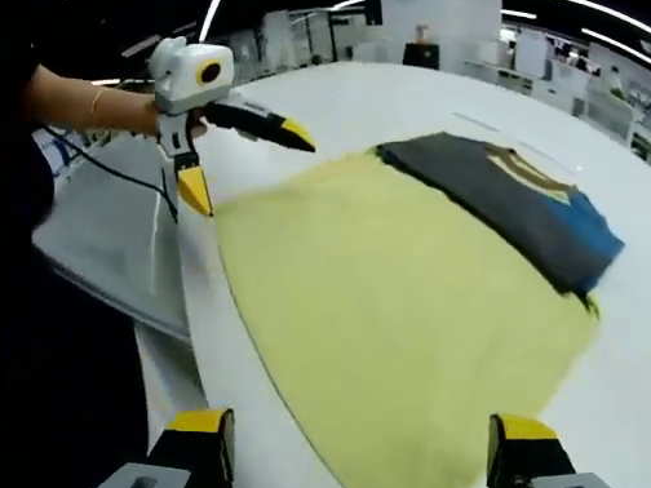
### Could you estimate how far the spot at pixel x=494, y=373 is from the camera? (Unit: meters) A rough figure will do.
0.14

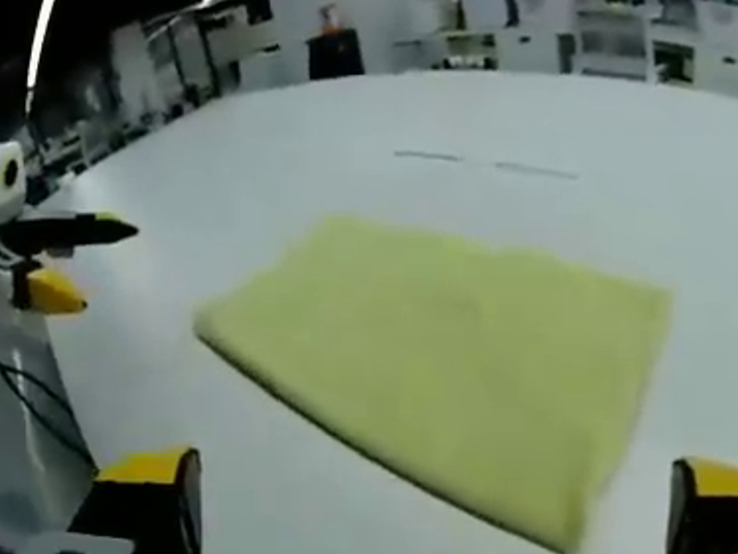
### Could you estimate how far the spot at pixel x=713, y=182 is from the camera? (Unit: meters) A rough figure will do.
0.38

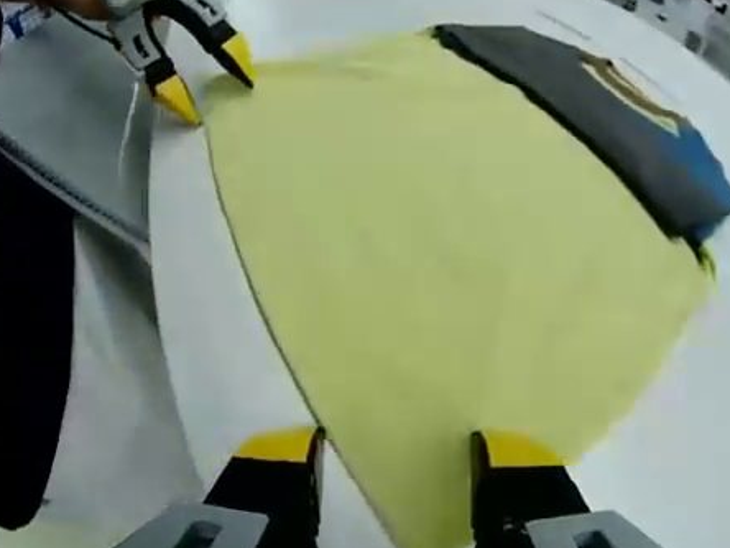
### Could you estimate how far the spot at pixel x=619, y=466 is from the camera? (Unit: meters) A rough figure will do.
0.10

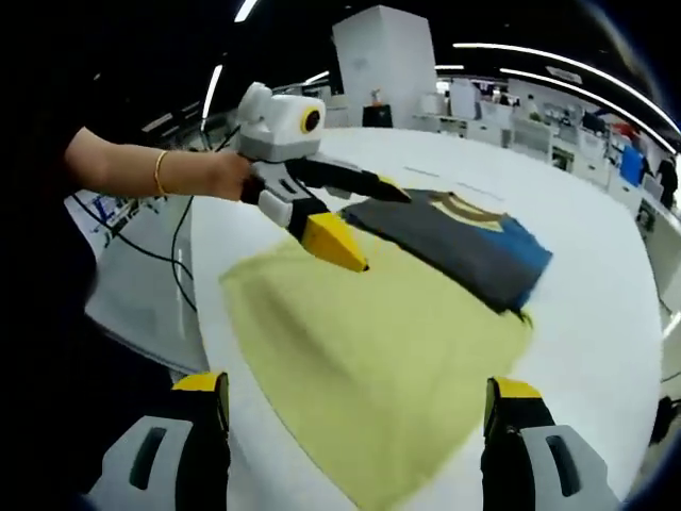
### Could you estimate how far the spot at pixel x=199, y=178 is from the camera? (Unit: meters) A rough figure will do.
0.18

